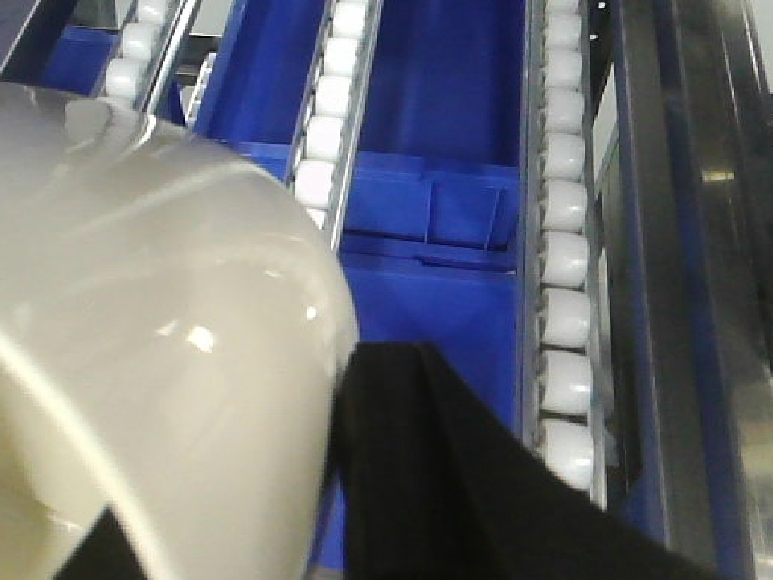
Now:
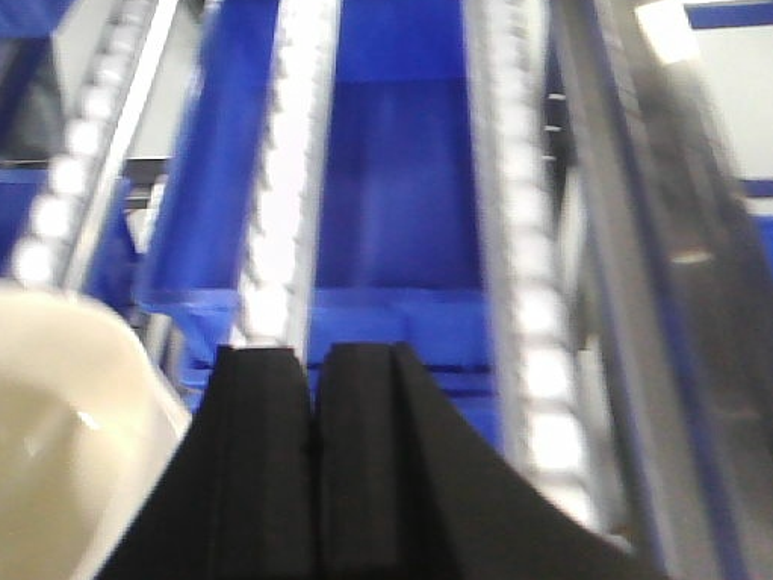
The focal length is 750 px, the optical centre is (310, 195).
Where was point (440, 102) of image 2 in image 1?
[493, 2]
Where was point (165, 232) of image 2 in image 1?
[216, 98]
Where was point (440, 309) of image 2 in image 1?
[473, 190]
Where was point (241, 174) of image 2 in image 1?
[293, 52]
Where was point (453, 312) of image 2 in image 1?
[484, 194]
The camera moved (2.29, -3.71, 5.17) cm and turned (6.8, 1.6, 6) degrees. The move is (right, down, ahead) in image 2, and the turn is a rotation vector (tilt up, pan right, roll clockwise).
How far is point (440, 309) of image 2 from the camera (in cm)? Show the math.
Match in image 1: (473, 190)
Lens distortion: small
Without the rotation = (473, 190) rotated by (-6.8, -1.6, -6) degrees = (455, 263)
Disparity in y = 263 - 309 = -46 px
Pixels from centre = 263 - 195 = 68 px
Depth = (focal length * move down - pixels from centre * move ahead) / disparity = (750 * (-3.71) - 68 * 5.17) / (-46) = (-2782.5 - 351.56) / (-46) = -3134.06 / (-46) = 68.1 cm
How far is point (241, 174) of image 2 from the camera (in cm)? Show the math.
Match in image 1: (293, 52)
Lens distortion: small
Without the rotation = (293, 52) rotated by (-6.8, -1.6, -6) degrees = (262, 146)
Disparity in y = 146 - 174 = -28 px
Pixels from centre = 146 - 195 = -49 px
Depth = (focal length * move down - pixels from centre * move ahead) / disparity = (750 * (-3.71) - (-49) * 5.17) / (-28) = (-2782.5 - (-253.33)) / (-28) = -2529.17 / (-28) = 90.3 cm
